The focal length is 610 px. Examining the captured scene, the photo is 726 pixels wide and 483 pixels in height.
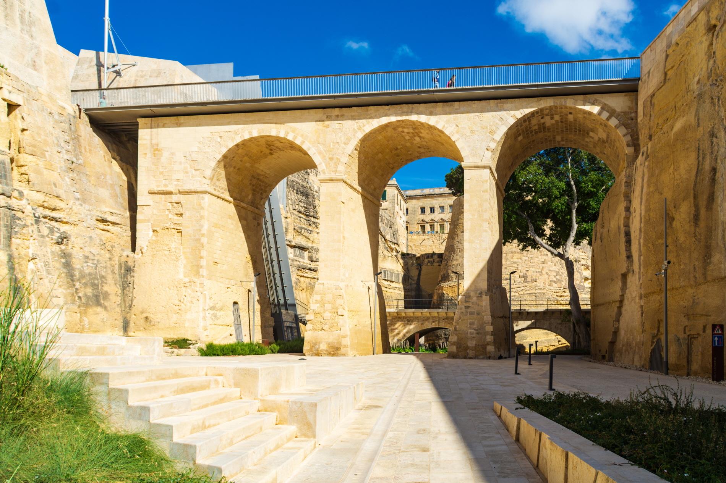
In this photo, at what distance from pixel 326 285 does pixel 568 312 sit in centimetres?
1761

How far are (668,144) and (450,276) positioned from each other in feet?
90.5

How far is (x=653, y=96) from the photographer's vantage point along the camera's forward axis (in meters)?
16.8

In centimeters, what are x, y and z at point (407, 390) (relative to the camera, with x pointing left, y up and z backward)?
(-76, -253, -1043)

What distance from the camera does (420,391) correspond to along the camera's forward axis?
10297 millimetres

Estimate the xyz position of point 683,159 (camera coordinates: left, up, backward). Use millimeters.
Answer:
(-7117, 1818, -13672)

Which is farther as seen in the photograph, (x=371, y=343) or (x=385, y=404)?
(x=371, y=343)

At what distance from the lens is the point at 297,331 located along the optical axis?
98.0ft

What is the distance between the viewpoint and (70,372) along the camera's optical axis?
4.51 meters

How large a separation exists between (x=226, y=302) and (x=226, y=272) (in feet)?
3.57

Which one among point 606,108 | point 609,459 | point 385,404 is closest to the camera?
point 609,459

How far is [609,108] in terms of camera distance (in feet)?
62.0

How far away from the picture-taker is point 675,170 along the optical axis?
1406 cm

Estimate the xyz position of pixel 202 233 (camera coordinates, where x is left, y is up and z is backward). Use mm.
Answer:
(5398, 283, -20703)

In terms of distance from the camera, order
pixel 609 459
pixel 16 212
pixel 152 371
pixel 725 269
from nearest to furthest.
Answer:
pixel 609 459
pixel 152 371
pixel 725 269
pixel 16 212

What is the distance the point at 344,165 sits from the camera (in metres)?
20.5

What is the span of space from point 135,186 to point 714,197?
62.3ft

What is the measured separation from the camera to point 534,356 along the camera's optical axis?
933 inches

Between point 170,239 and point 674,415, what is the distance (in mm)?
18409

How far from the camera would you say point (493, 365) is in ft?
52.9

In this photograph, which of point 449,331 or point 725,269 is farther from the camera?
point 449,331

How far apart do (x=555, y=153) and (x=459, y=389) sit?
2137cm

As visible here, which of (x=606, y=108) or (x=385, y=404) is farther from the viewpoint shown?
(x=606, y=108)
